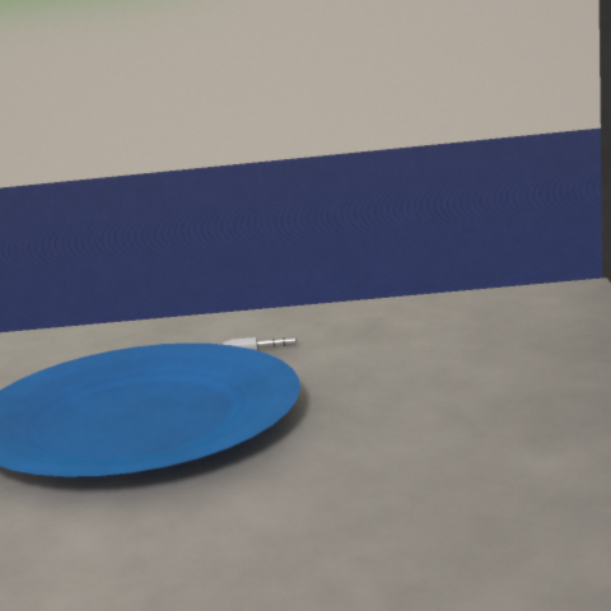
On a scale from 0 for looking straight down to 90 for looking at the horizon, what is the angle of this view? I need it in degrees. 72
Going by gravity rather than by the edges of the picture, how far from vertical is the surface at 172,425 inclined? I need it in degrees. 90
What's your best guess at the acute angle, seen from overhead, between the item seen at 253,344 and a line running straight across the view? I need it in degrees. 0
